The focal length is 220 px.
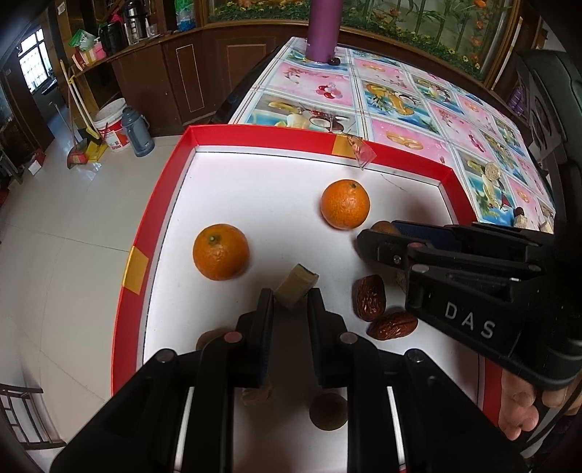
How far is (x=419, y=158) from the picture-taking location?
0.580 feet

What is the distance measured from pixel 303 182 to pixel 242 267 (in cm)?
8.7

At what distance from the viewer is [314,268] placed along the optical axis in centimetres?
14.0

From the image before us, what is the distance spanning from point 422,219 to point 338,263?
0.10m

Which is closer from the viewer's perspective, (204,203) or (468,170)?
(204,203)

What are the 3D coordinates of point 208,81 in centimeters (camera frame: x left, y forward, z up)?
(50.1, 108.0, 99.1)

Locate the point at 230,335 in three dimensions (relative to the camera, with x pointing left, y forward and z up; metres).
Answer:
(0.023, 0.080, -0.038)

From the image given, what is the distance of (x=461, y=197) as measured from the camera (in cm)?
16.8

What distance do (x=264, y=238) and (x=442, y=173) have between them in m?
0.19

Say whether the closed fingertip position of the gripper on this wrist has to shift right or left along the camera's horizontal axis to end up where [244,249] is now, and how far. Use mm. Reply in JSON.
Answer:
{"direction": "left", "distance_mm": 24}

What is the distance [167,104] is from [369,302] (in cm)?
151.3

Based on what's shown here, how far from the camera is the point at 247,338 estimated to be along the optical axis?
0.08 meters

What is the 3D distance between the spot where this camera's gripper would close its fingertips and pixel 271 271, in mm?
19

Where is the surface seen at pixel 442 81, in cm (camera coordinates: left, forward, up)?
(-41.8, 38.0, 43.0)

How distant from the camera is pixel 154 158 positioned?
3.915 feet

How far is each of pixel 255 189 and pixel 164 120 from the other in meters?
1.48

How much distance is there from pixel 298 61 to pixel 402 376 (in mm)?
477

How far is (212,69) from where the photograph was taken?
1.00 meters

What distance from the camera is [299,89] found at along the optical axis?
0.877 feet

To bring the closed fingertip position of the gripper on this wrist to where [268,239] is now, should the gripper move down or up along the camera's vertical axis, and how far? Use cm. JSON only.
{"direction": "up", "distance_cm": 3.5}

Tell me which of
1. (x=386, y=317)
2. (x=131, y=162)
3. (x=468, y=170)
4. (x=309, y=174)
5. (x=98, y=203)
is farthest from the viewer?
(x=131, y=162)

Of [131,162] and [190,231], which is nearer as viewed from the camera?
[190,231]

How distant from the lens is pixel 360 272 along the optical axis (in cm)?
14.2

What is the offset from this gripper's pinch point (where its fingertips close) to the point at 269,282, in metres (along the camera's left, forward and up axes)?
(0.011, 0.003, 0.009)

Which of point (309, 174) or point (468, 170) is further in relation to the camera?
point (468, 170)

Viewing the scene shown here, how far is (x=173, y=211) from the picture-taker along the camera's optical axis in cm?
14.9

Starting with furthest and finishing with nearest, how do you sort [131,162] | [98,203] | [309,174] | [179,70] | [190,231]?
[131,162], [98,203], [179,70], [309,174], [190,231]
